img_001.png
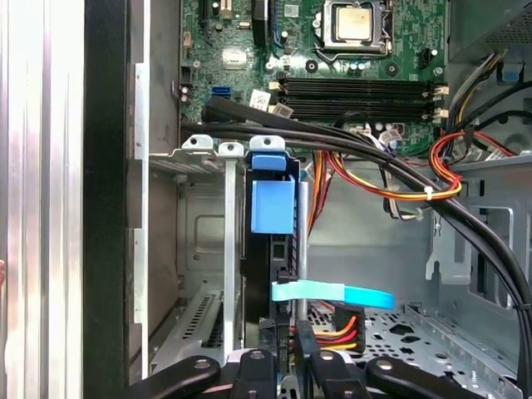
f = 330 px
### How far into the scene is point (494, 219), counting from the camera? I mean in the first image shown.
around 28.5 centimetres

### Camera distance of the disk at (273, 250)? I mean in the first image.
around 16.9 centimetres

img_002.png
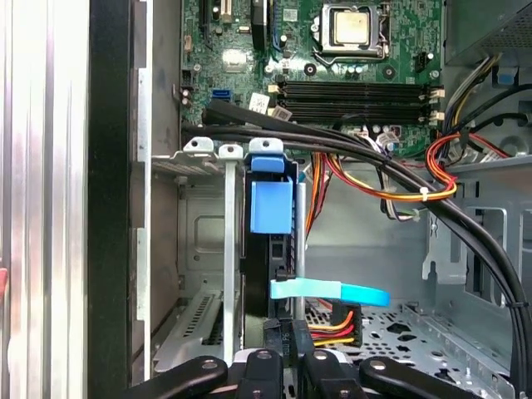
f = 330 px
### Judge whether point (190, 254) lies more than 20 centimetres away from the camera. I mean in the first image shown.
yes

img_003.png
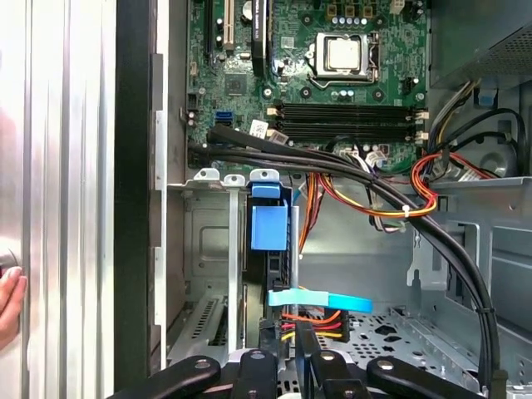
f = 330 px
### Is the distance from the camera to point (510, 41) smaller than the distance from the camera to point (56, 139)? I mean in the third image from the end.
yes

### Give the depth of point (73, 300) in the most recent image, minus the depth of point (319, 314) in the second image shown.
4.6 centimetres

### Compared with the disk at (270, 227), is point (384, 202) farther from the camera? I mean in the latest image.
yes

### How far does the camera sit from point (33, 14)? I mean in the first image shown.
around 31.2 centimetres

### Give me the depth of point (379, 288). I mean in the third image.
around 35.5 centimetres

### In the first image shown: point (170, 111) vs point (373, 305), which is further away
point (170, 111)

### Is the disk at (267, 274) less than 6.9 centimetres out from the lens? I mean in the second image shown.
no

